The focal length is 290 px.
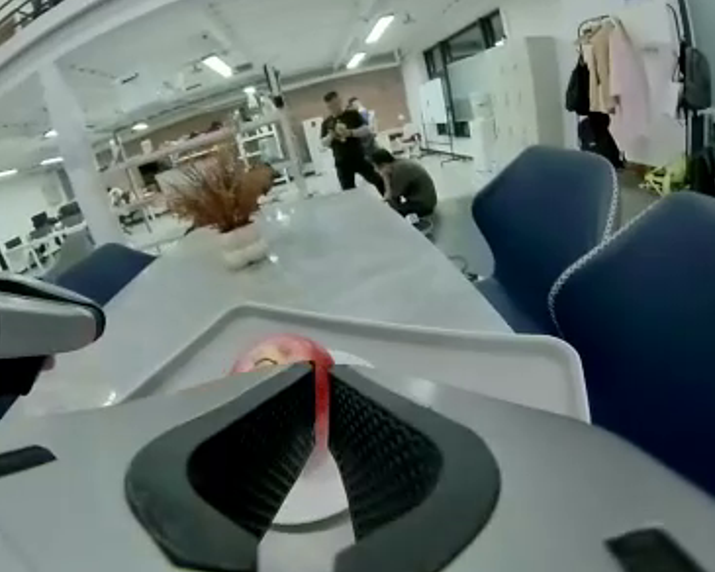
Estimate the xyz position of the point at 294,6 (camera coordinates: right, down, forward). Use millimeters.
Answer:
(-687, -3339, 2536)

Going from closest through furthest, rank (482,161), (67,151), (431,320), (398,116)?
(431,320) → (67,151) → (482,161) → (398,116)

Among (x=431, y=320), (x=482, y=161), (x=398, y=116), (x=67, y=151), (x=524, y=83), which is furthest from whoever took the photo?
(x=398, y=116)

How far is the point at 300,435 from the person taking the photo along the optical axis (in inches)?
4.20

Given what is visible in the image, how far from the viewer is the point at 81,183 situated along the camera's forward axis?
193.2 cm

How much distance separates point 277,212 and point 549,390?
84.5 cm

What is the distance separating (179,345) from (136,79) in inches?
104.28

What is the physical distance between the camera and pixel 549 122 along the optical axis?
2.842m

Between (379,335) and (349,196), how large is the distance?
660 mm

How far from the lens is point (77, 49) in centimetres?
138.7

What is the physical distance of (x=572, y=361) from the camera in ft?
0.698

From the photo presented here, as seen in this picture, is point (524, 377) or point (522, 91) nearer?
point (524, 377)

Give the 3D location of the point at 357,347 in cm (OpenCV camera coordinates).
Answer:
(0.0, 6.2, 30.4)

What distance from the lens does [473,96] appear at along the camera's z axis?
3840mm

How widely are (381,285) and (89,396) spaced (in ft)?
1.399

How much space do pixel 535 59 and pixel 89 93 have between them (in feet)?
18.890

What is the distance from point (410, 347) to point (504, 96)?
417.8 centimetres

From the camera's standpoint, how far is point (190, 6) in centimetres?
157.4

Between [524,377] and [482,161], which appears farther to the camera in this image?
[482,161]

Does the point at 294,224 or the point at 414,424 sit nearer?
the point at 414,424

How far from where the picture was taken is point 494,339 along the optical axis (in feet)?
0.835

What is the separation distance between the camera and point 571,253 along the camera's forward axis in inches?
18.52

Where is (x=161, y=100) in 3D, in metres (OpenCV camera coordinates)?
(-1.651, -1.508, 1.846)
